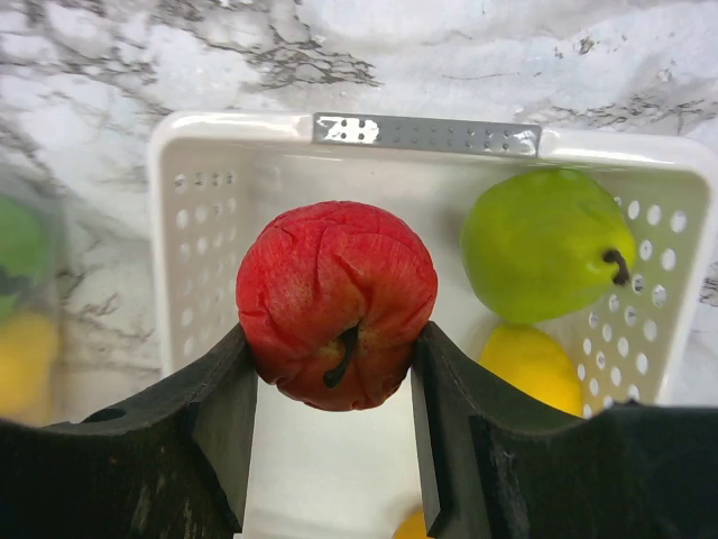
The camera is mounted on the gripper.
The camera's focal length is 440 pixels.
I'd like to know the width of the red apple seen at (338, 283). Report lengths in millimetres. 53 millimetres
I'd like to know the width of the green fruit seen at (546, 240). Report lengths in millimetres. 65 millimetres
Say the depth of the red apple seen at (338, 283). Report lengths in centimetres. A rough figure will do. 12 centimetres
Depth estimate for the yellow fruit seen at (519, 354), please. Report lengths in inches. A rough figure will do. 9 inches
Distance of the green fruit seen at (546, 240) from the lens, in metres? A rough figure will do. 0.16 metres
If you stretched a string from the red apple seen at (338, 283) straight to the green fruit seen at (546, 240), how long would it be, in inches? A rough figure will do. 4 inches
